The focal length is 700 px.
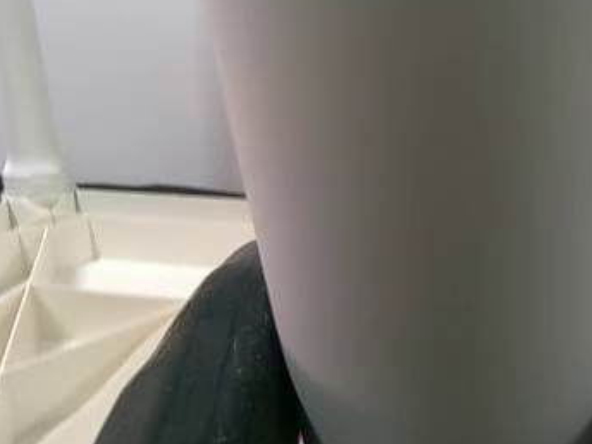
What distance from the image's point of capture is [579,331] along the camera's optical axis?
0.056 m

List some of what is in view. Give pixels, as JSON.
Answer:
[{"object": "leg", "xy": [448, 133]}]

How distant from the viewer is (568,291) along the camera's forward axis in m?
0.053

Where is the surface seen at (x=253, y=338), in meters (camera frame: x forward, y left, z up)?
(0.066, 0.004, -0.011)

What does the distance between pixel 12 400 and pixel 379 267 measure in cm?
29.1

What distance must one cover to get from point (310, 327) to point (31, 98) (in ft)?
1.626

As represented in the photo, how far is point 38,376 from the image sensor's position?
1.038ft

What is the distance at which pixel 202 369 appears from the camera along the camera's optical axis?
6.3cm

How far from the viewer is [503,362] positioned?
5.5cm

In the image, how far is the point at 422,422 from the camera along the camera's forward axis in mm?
59

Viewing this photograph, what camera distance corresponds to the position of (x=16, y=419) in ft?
1.005

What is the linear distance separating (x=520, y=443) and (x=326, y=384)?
1.8cm

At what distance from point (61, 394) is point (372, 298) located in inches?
11.45

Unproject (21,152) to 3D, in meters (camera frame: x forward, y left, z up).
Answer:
(0.525, 0.196, 0.051)

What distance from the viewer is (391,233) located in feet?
0.172
